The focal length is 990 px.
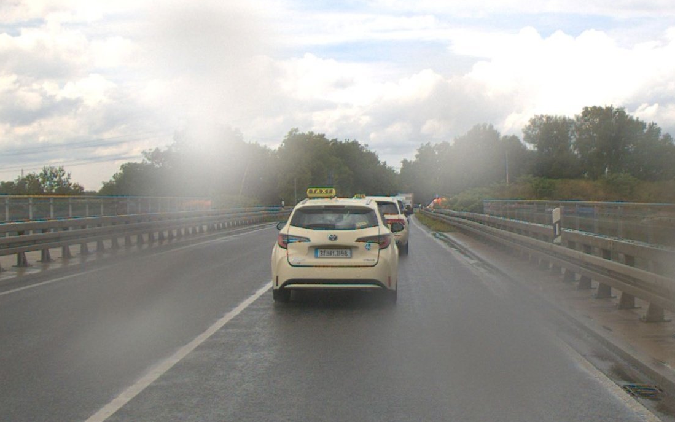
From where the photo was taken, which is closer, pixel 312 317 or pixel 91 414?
pixel 91 414

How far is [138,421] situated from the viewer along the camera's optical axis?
7.02 m

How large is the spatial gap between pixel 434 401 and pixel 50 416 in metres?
2.75

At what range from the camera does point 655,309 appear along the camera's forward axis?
1114 centimetres

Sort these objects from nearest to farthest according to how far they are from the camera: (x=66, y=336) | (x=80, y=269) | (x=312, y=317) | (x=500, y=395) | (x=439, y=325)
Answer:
(x=500, y=395), (x=66, y=336), (x=439, y=325), (x=312, y=317), (x=80, y=269)

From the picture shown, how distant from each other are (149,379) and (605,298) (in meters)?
7.51

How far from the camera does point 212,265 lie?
2168cm

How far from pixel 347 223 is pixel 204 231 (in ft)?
78.5

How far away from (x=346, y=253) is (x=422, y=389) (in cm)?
518

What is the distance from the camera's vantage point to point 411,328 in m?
11.4

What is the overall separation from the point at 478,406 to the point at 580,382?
1.25 m

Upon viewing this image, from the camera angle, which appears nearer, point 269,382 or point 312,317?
point 269,382

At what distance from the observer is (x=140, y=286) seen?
16.7 meters

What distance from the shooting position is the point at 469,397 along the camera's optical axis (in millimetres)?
7474

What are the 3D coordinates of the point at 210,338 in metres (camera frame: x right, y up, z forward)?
(-1.37, -1.30, 10.83)

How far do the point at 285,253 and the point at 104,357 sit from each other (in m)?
3.98

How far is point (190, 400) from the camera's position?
7469 mm

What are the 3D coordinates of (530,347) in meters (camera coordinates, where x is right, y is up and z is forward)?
(1.96, -1.32, 9.96)

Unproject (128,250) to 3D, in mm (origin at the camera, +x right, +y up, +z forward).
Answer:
(-5387, -959, 26025)

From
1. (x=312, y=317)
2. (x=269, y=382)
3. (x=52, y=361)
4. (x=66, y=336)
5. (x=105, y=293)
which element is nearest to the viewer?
(x=269, y=382)

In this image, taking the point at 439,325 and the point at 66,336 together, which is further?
the point at 439,325

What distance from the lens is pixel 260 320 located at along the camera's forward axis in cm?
1220

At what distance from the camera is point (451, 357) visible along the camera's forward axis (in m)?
9.46
